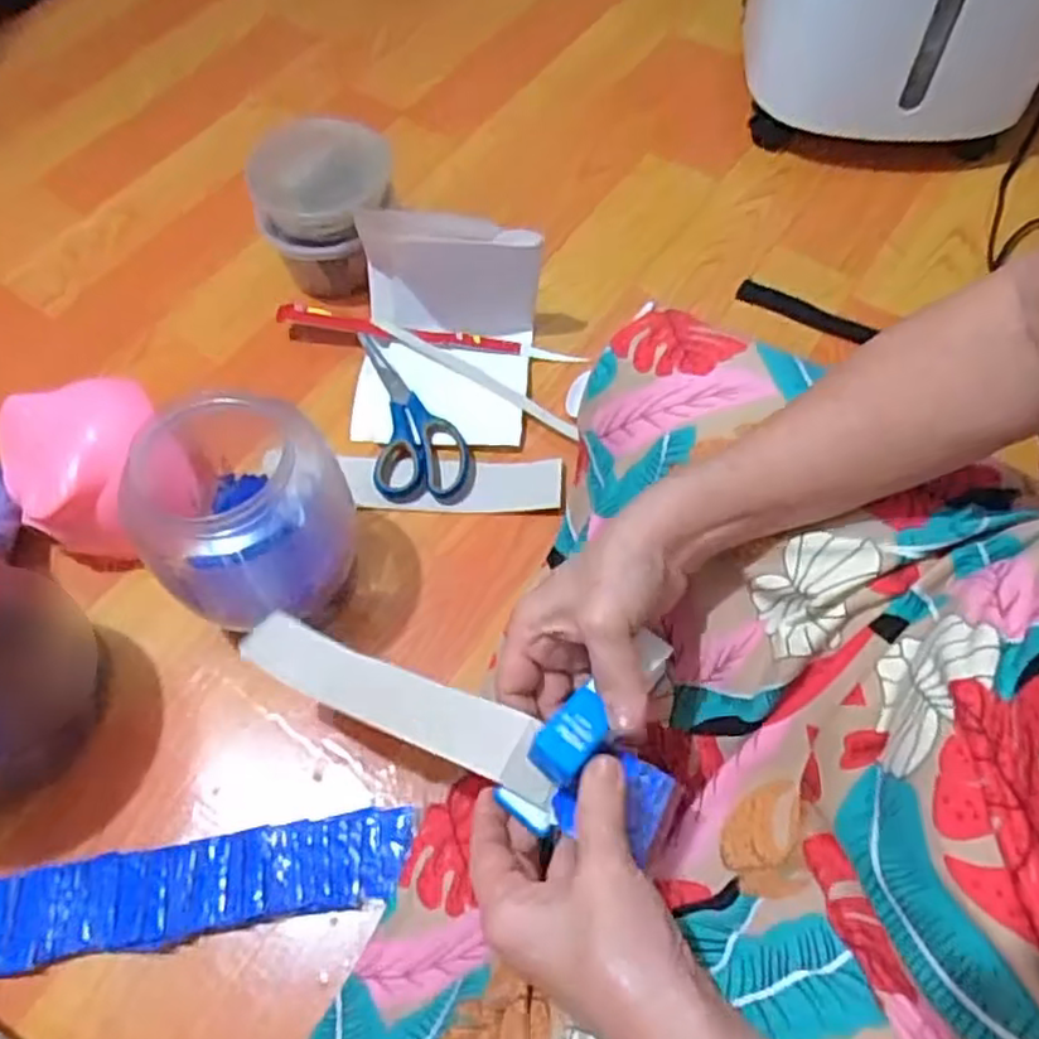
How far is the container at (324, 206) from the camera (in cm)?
69.7
